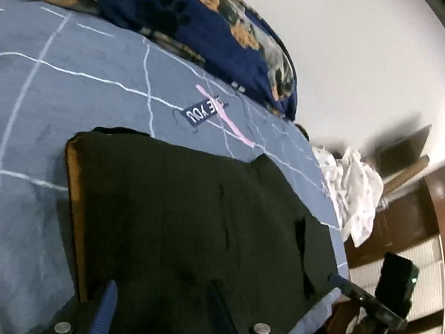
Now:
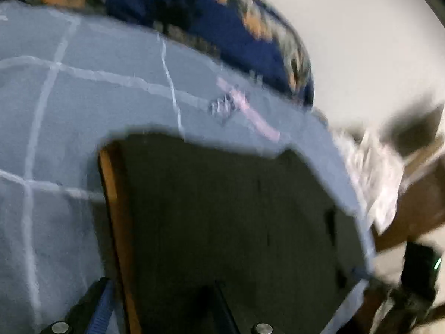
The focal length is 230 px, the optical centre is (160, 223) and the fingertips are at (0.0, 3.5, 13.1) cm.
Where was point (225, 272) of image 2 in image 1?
[182, 272]
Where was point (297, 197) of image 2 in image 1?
[266, 204]
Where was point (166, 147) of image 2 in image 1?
[130, 145]
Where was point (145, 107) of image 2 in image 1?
[119, 107]
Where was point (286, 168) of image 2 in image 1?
[256, 177]
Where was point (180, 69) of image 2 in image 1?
[161, 74]
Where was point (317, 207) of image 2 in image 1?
[287, 216]
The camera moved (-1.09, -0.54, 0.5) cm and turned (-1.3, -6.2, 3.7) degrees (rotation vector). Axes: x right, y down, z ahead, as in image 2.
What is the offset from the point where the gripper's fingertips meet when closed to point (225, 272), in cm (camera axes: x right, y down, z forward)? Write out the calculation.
Same point in image 1: (182, 272)
Lens distortion: too large to triangulate
Estimated depth ~ 12.9 cm
Right of the camera ~ 3.8 cm
Down from the camera ~ 2.9 cm
From the fingertips = (right, down, depth) - fingertips = (3.8, 2.9, 12.9) - (0.0, 3.5, 13.1) = (3.8, -0.6, -0.2) cm
Would closing now pinch that exact spot? maybe
